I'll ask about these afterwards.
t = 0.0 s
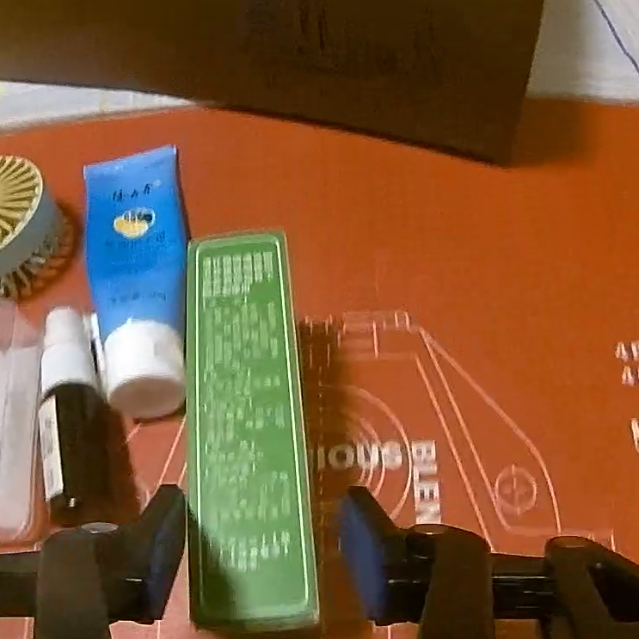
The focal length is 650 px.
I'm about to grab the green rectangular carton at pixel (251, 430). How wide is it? 2.7 centimetres wide.
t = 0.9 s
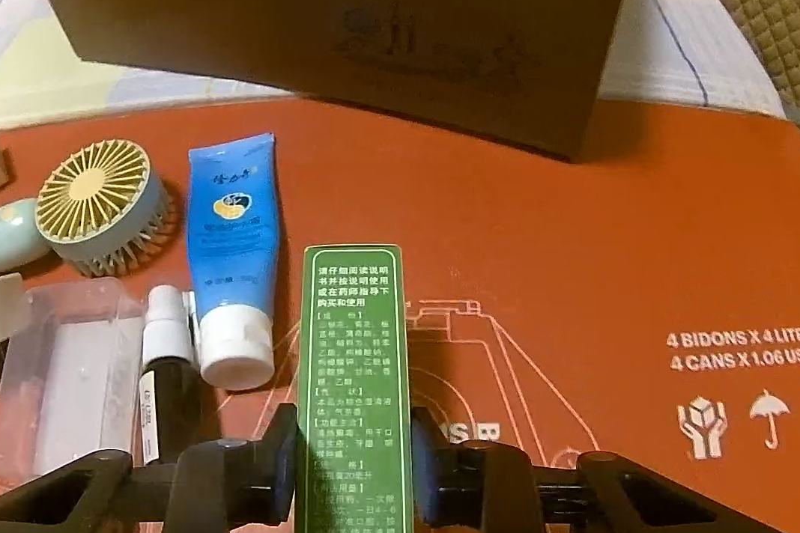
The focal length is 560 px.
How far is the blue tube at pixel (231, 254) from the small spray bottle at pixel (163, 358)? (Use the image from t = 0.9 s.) Roughly 5.3 centimetres.
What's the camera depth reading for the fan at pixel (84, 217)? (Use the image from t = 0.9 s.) Close to 22.9 centimetres.
